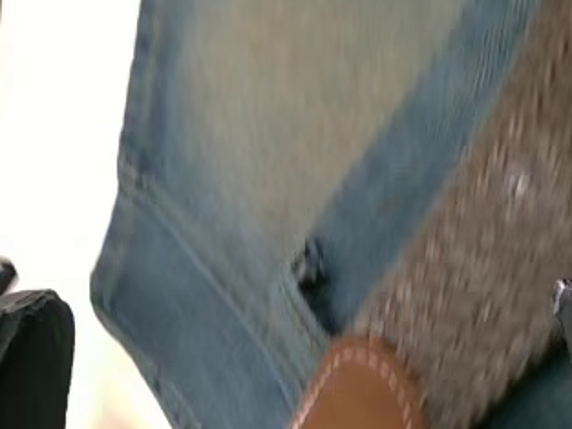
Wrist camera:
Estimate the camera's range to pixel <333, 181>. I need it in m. 0.181 m.
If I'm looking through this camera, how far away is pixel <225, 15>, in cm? 24.4 cm.
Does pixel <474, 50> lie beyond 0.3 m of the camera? No.
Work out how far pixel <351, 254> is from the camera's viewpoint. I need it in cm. 16.3 cm.
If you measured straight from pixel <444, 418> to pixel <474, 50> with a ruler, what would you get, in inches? 2.5 in.
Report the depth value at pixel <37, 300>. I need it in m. 0.088 m.
